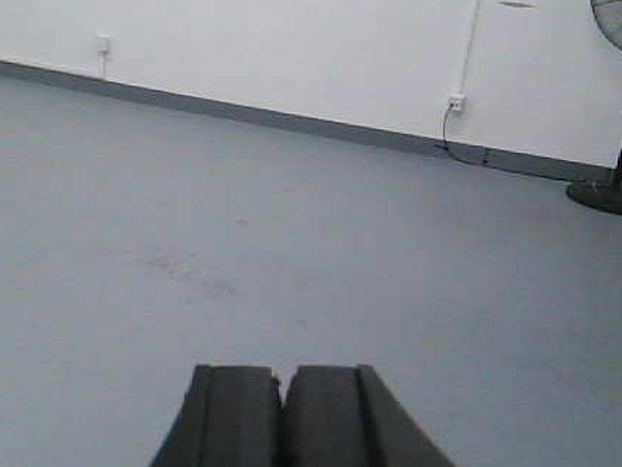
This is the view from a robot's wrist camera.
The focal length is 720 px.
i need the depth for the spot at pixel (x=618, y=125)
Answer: 3736 millimetres
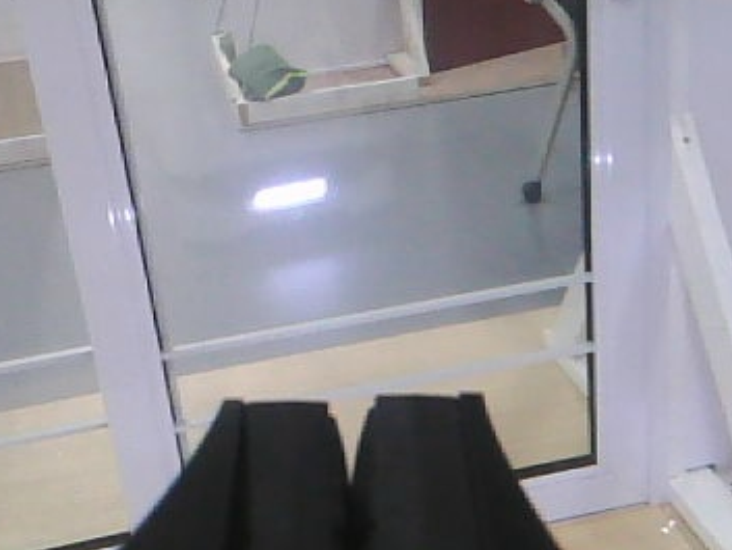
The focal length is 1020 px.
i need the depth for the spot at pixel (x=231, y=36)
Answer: 1125 millimetres
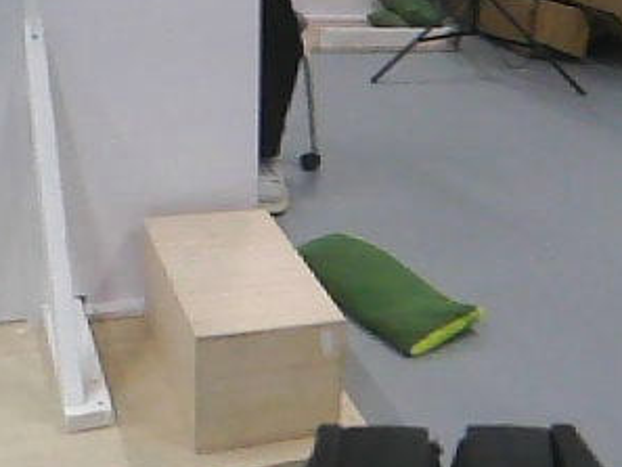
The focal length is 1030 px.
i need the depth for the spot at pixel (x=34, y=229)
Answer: 1978 millimetres
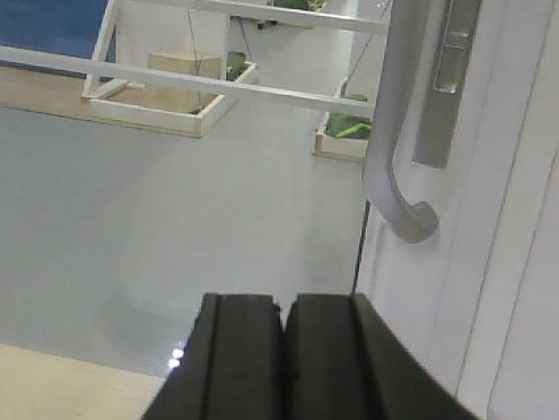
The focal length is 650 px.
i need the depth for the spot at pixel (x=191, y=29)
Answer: 513 millimetres
